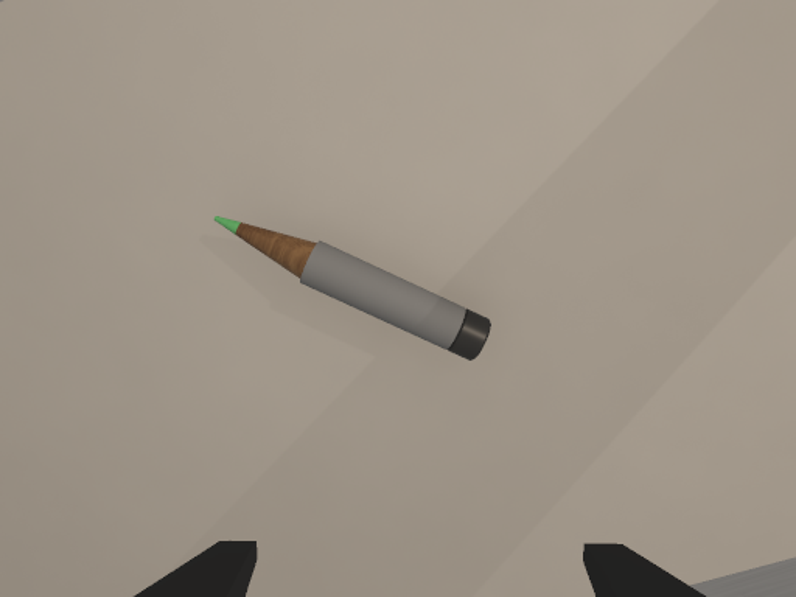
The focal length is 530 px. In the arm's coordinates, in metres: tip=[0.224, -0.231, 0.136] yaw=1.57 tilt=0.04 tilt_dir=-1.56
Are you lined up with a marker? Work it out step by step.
Marker: pixel (370, 289)
Where the gripper would land: (424, 352)
Error right in the image: about -0.020 m
Error up in the image: about 0.031 m
Image right, in the arm's axes = (cos(yaw), sin(yaw)) = (cos(1.57), sin(1.57)) = (0.001, 1.000)
Image up, in the arm's axes = (-sin(yaw), cos(yaw)) = (-1.000, 0.001)
Move = error right * image right + error up * image up = -0.020 * (0.001, 1.000) + 0.031 * (-1.000, 0.001) = (-0.031, -0.020) m
Target = tip + move = (0.224, -0.231) + (-0.031, -0.020) = (0.193, -0.251) m
Distance to move = sqrt((-0.031)^2 + (-0.020)^2) = 0.037 m
Lined up (within 0.02 m)? 0.037 >= 0.02, so no
